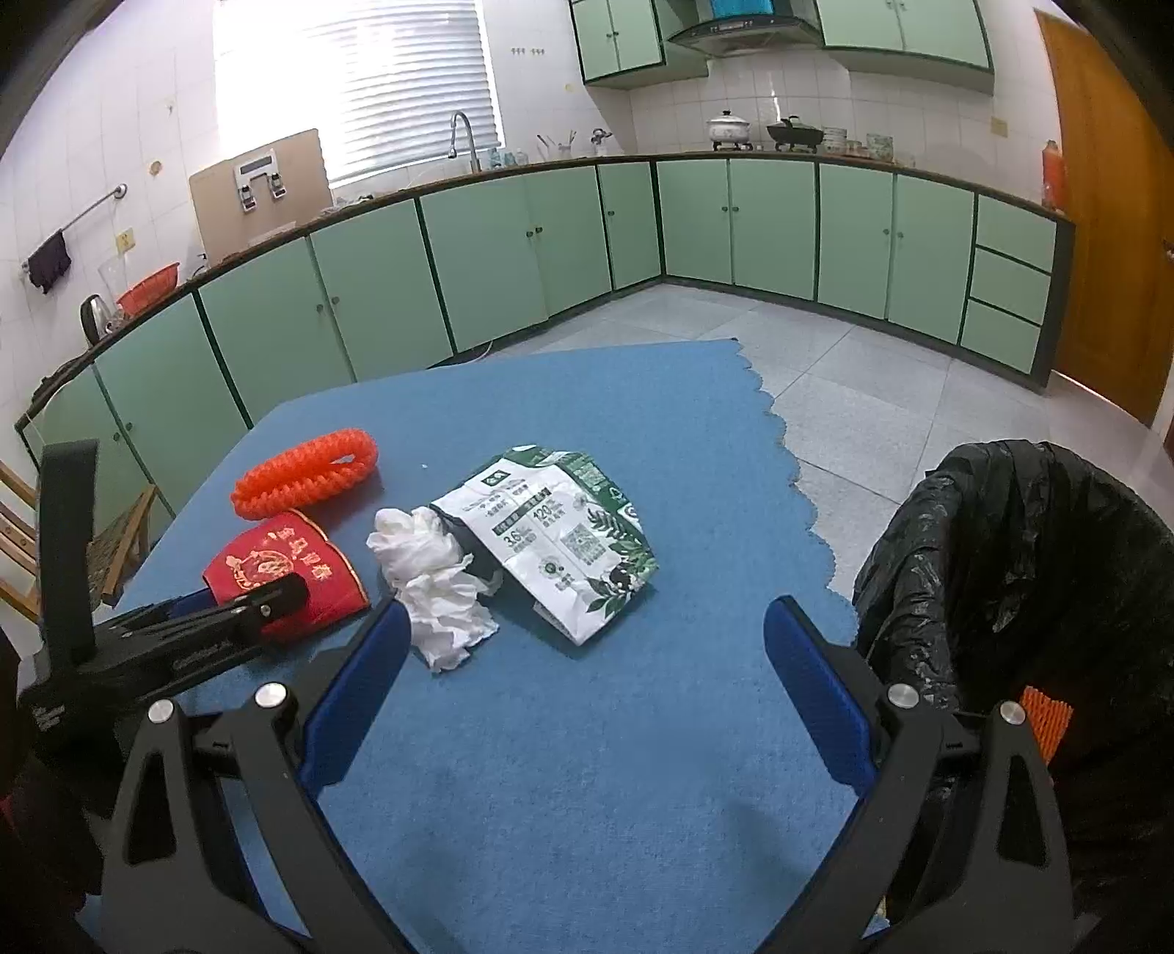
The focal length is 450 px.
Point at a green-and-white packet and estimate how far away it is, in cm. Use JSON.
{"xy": [552, 518], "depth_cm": 20.1}
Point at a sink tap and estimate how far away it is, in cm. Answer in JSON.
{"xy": [475, 164], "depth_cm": 171.8}
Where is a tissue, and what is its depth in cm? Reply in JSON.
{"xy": [422, 561], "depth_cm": 18.5}
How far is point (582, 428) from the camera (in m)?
0.32
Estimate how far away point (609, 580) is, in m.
0.19
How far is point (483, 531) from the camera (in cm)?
19.4
